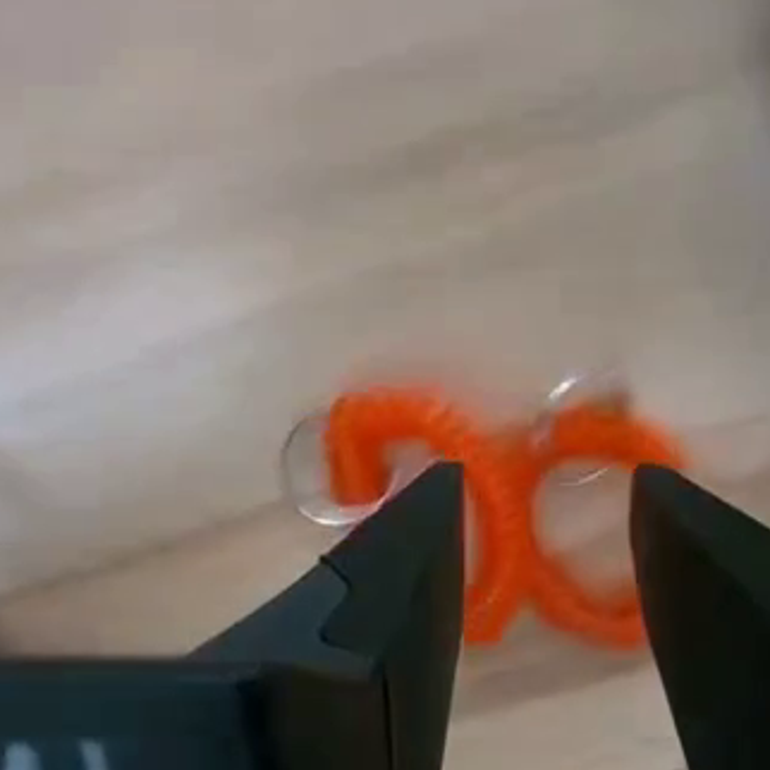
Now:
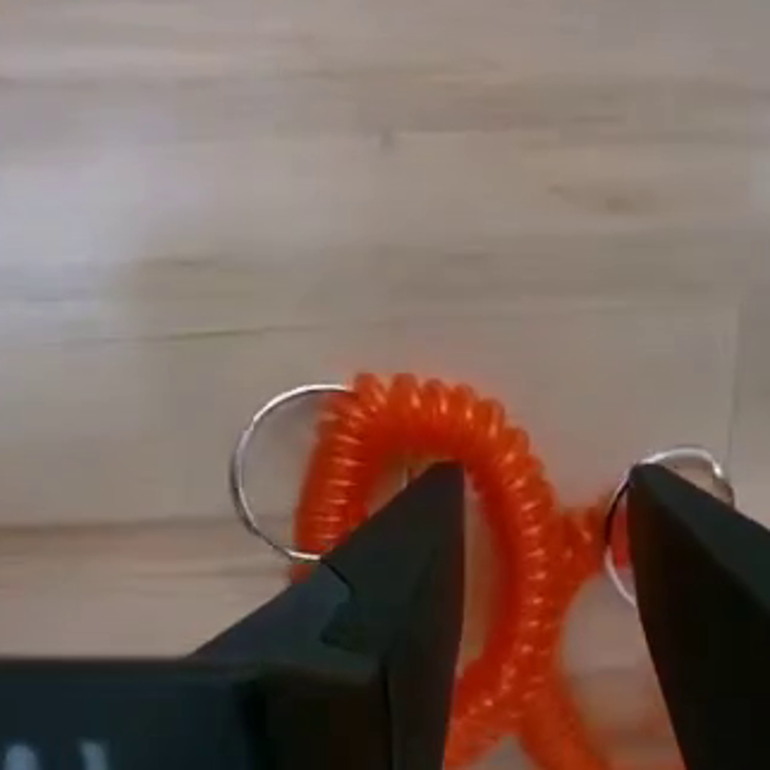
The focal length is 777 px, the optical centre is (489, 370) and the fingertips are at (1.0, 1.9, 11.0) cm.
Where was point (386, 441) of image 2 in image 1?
[379, 432]
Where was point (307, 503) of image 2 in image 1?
[332, 477]
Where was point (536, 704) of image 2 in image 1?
[533, 577]
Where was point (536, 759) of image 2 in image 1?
[545, 614]
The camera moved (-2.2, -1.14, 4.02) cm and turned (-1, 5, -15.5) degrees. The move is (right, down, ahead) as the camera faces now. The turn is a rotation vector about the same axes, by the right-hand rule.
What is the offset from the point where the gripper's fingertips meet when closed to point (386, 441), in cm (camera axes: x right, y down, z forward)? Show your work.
Match in image 1: (379, 432)
Lens distortion: small
Without the rotation = (379, 432) rotated by (1, -5, 15.5) degrees = (299, 378)
Disparity in x = 299 − 386 = -87 px
Pixels from centre = 299 − 489 = -190 px
Depth = (focal length × move right − pixels from centre × move ahead) / disparity = (777 × (-2.2) − (-190) × 4.02) / (-87) = (-1709.4 − (-763.8)) / (-87) = -945.6 / (-87) = 10.9 cm
Right of the camera = (x − centre x) × depth / focal length = (386 − 489) × 10.9 / 777 = -1.4 cm
Down from the camera = (y − centre y) × depth / focal length = (441 − 370) × 10.9 / 777 = 1.0 cm
Offset = (right, down, depth) − fingertips = (-1.4, 1.0, 10.9) − (1.0, 1.9, 11.0) = (-2.4, -0.9, -0.1) cm
Between the fingers? maybe
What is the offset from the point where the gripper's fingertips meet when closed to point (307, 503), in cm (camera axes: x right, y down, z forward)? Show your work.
Match in image 1: (332, 477)
Lens distortion: small
Without the rotation = (332, 477) rotated by (1, -5, 15.5) degrees = (239, 410)
Disparity in y = 410 − 503 = -93 px
Pixels from centre = 410 − 370 = 40 px
Depth = (focal length × move down − pixels from centre × move ahead) / disparity = (777 × (-1.14) − 40 × 4.02) / (-93) = (-885.78 − 160.8) / (-93) = -1046.58 / (-93) = 11.3 cm
Right of the camera = (x − centre x) × depth / focal length = (307 − 489) × 11.3 / 777 = -2.6 cm
Down from the camera = (y − centre y) × depth / focal length = (503 − 370) × 11.3 / 777 = 1.9 cm
Offset = (right, down, depth) − fingertips = (-2.6, 1.9, 11.3) − (1.0, 1.9, 11.0) = (-3.6, 0.0, 0.3) cm
Between the fingers? maybe
